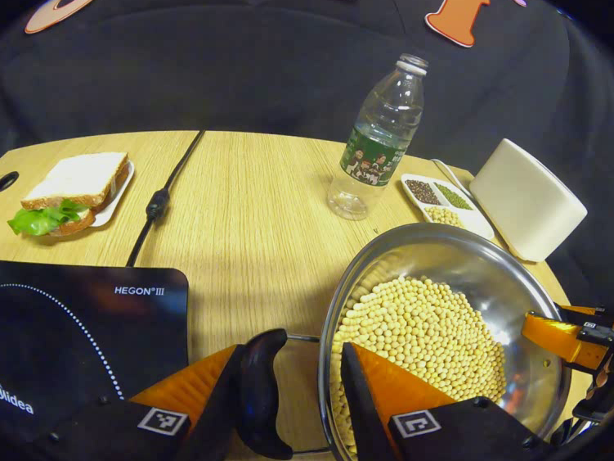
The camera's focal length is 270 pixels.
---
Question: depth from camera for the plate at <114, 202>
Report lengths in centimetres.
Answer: 21.8

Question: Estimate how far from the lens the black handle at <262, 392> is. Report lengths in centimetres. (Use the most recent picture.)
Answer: 9.2

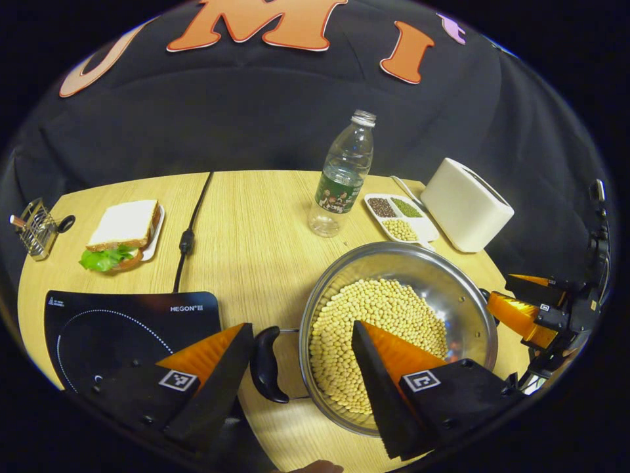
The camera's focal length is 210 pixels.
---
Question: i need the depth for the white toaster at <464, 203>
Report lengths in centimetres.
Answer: 36.9

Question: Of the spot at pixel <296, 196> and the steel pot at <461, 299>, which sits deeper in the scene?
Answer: spot at pixel <296, 196>

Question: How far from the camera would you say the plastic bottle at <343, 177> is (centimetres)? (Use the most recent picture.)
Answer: 27.6

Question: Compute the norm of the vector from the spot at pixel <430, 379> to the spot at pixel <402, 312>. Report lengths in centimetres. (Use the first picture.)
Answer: 7.1

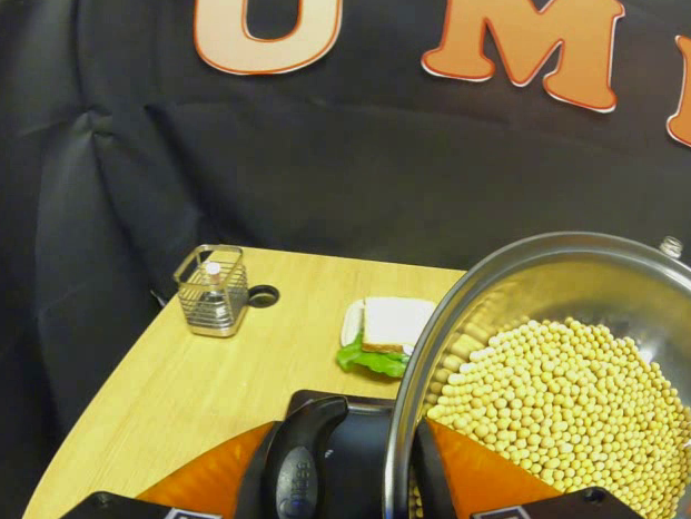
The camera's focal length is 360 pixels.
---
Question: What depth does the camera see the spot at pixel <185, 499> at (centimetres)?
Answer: 7.0

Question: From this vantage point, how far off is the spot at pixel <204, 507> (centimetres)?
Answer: 6.7

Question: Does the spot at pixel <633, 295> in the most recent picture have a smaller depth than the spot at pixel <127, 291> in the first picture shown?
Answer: no

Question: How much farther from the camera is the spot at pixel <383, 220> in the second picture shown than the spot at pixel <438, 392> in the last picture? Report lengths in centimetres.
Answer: 23.6

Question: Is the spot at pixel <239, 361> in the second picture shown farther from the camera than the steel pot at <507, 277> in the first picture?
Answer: no

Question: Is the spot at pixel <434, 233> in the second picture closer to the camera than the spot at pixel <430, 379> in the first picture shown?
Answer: no

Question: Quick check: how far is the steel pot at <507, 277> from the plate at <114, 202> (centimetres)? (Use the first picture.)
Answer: 42.7

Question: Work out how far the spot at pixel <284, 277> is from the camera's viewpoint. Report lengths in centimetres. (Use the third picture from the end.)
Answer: 22.5

